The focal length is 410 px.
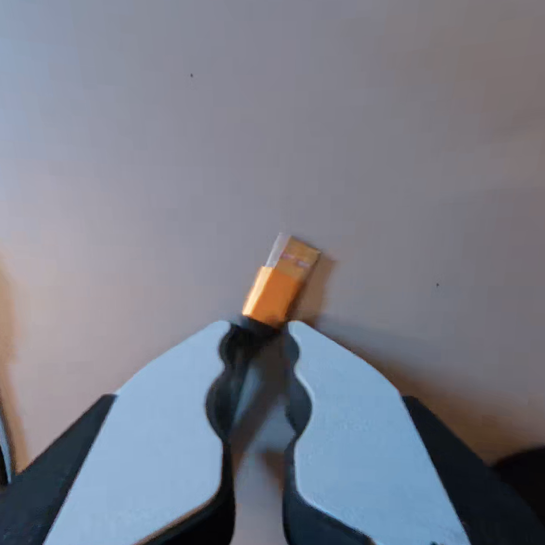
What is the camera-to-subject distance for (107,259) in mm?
143

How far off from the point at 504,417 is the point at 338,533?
118mm

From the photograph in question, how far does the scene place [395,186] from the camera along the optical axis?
0.147m

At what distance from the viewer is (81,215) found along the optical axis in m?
0.142

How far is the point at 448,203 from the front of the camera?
14.8 cm

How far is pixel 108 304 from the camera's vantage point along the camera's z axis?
143 mm

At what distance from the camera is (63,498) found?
0.063 m

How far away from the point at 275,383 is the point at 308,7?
0.391 ft

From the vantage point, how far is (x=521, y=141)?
14.9 centimetres

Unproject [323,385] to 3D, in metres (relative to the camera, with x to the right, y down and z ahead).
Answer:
(0.012, 0.027, 0.095)

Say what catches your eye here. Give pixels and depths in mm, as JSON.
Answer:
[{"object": "orange USB-A plug", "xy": [281, 278], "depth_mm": 139}, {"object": "table", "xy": [248, 51], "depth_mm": 145}]

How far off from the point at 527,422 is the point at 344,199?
0.107 m

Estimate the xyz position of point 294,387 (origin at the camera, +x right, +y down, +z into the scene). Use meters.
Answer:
(0.005, 0.028, 0.097)

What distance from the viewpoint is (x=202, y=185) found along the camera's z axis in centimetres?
14.4
